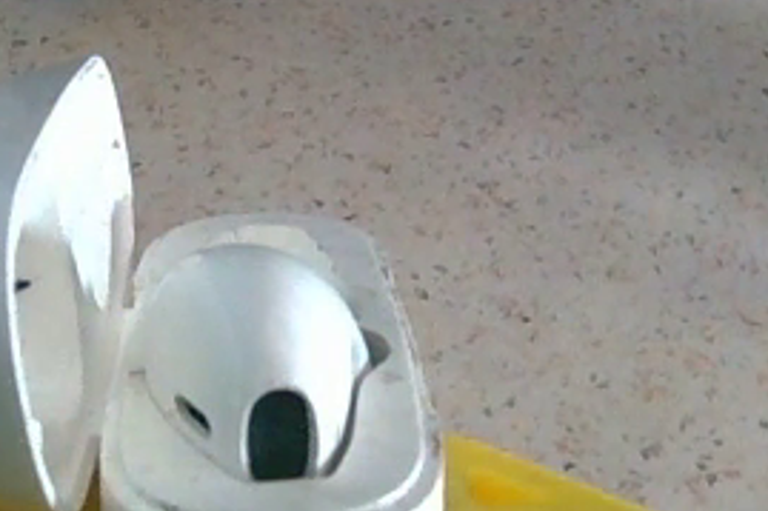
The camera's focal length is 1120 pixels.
Tell me the width of the white earbud seen at (249, 338) in the real world. Use cm. Answer in JSON.
Answer: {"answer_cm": 1.5}
